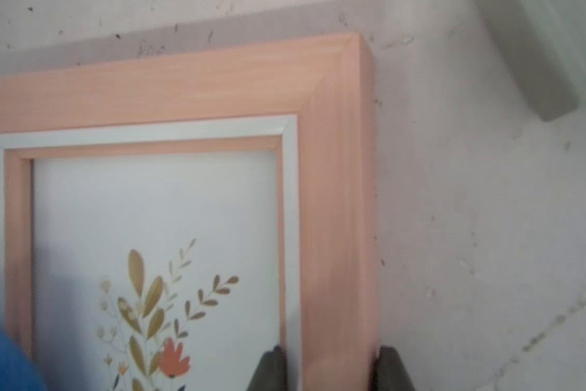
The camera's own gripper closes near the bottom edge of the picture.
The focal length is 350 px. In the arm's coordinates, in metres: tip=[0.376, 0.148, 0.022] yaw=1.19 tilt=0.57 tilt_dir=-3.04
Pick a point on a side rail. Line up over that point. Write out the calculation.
Side rail: pixel (336, 243)
Where the gripper would land: (329, 373)
Gap right in the picture: about 0.001 m
Gap up in the picture: about 0.032 m
Picture right, in the arm's axes = (cos(yaw), sin(yaw)) = (cos(1.19), sin(1.19)) = (0.372, 0.928)
Picture up, in the arm's axes = (-sin(yaw), cos(yaw)) = (-0.928, 0.372)
Move = gap right * picture right + gap up * picture up = 0.001 * (0.372, 0.928) + 0.032 * (-0.928, 0.372) = (-0.029, 0.013) m
New position = tip + move = (0.376, 0.148) + (-0.029, 0.013) = (0.347, 0.161) m
Distance to move = sqrt((-0.029)^2 + 0.013^2) = 0.032 m
Lined up already (within 0.02 m)? 0.032 >= 0.02, so no
